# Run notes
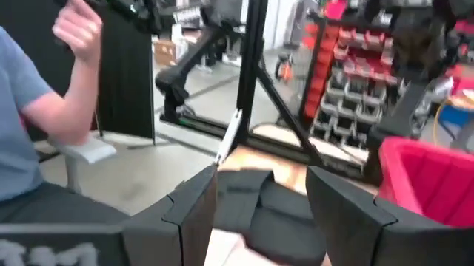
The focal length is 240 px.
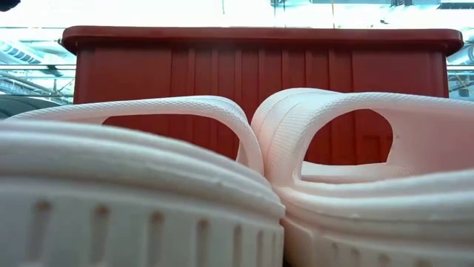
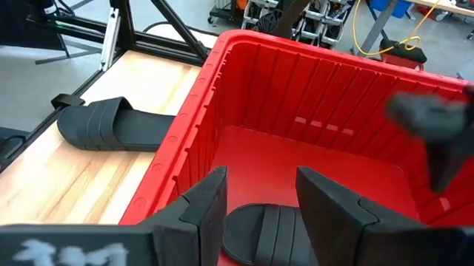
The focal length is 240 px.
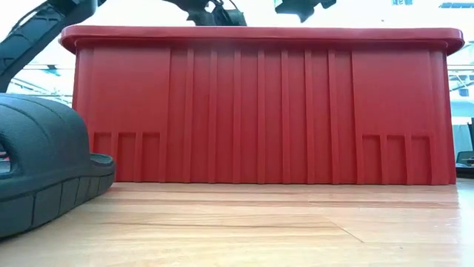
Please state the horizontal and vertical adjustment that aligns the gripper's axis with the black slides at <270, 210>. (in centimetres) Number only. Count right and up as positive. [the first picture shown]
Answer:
(4.9, -22.9)
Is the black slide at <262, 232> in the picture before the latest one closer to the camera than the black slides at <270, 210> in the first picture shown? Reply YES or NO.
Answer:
YES
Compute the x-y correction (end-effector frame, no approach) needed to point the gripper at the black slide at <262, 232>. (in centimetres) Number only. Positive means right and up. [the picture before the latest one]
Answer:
(2.4, -18.9)
